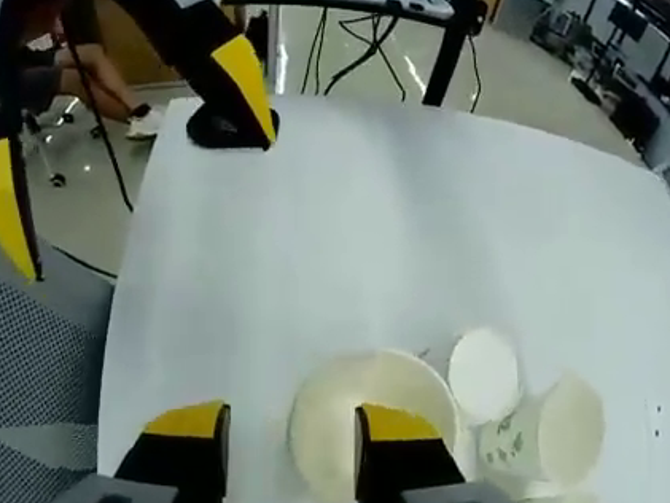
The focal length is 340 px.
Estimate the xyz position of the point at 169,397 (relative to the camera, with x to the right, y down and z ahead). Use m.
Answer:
(-0.113, 0.104, 0.198)

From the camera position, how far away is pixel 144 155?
125.6 centimetres

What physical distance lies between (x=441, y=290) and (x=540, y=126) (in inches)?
92.89

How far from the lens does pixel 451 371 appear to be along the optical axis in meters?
0.16

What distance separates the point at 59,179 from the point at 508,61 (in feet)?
11.86

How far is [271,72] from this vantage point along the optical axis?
5.088 ft

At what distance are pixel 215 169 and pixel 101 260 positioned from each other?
101.9 centimetres

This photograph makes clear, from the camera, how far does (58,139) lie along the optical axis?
1.25 metres

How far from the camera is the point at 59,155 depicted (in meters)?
1.20

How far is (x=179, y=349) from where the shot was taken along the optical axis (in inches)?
8.56

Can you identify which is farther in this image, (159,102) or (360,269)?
(159,102)

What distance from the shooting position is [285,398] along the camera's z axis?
216 mm

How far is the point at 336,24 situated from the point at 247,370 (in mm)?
2690

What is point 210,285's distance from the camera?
0.25 metres

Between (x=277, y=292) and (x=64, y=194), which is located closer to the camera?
(x=277, y=292)

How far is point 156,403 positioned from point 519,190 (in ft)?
1.47

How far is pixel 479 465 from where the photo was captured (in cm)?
20.9

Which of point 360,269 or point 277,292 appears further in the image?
point 360,269

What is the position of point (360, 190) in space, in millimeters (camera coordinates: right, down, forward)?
(26, -60, 325)

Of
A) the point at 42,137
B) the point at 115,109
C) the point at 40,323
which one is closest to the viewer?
the point at 40,323

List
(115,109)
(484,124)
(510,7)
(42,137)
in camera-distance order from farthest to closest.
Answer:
(510,7) > (42,137) > (115,109) > (484,124)

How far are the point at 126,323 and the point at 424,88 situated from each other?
2.09 meters

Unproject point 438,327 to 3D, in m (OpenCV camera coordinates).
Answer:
(0.087, 0.062, 0.265)
